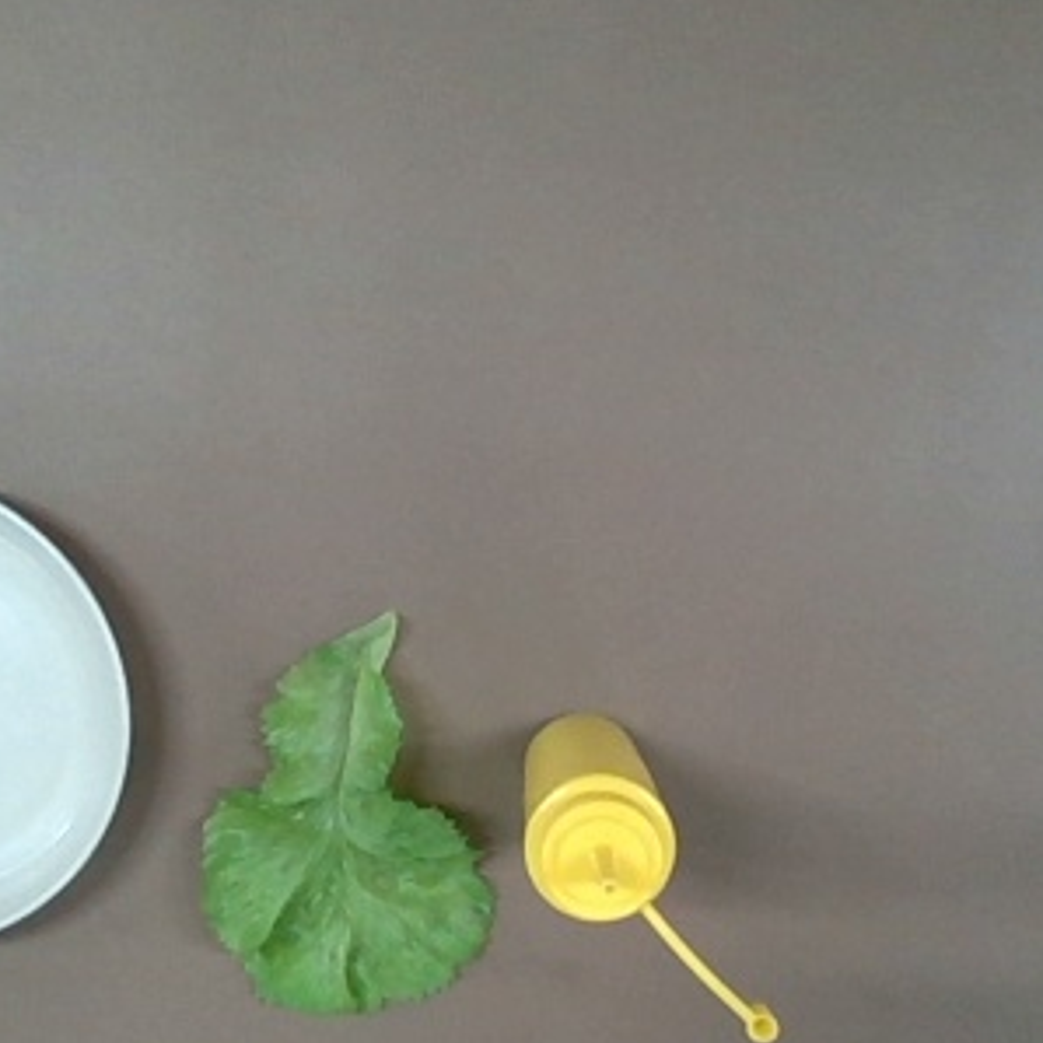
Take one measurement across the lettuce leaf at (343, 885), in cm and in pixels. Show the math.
True size ~ 14.3 cm
Edges: (275, 688), (385, 1006)
Apparent size = sqrt((385 - 275)**2 + (1006 - 688)**2) = 336 px
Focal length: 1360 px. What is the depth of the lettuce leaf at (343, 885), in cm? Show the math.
Distance from the camera = focal length * true size / apparent size = 1360 * 14.3 / 336 = 57.9 cm
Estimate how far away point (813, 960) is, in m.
0.57
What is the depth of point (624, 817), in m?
0.42
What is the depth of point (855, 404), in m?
0.54
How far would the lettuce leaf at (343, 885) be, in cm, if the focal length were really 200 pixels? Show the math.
Distance from the camera = focal length * true size / apparent size = 200 * 14.3 / 336 = 8.5 cm
